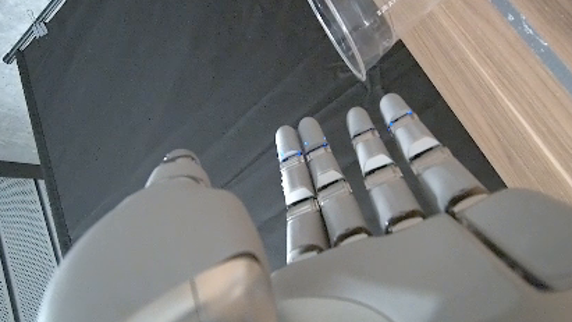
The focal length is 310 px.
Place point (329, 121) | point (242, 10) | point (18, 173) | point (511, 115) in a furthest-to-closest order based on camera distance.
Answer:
point (18, 173) → point (242, 10) → point (329, 121) → point (511, 115)

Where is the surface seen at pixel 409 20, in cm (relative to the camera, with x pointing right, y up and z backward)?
(8.6, 8.9, -20.8)

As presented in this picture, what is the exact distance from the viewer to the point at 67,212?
30.62 inches

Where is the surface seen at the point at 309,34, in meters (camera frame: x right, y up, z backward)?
(0.047, 0.222, -0.590)

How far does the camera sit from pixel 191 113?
674mm

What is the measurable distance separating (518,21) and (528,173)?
199mm

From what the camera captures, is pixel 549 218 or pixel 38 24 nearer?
pixel 549 218

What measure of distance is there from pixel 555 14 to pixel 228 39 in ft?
1.90

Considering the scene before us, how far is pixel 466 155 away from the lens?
461 mm

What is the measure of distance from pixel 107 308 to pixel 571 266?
7.8 cm

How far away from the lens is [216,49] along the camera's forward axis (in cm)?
67.6

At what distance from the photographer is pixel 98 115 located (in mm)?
796

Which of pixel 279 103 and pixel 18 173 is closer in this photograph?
pixel 279 103

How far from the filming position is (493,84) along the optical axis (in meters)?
0.32

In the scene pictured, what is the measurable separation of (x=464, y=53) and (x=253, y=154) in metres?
0.38

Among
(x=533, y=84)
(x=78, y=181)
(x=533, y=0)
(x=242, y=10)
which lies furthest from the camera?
(x=78, y=181)

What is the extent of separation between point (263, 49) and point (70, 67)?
1.962 feet

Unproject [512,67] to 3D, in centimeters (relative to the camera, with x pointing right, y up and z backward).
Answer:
(20.4, 7.7, -26.7)

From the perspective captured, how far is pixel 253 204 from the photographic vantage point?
0.58 m

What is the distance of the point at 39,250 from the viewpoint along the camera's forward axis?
1420mm

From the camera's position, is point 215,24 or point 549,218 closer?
point 549,218

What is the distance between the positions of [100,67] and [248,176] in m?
0.53

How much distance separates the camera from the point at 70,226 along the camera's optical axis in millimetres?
763
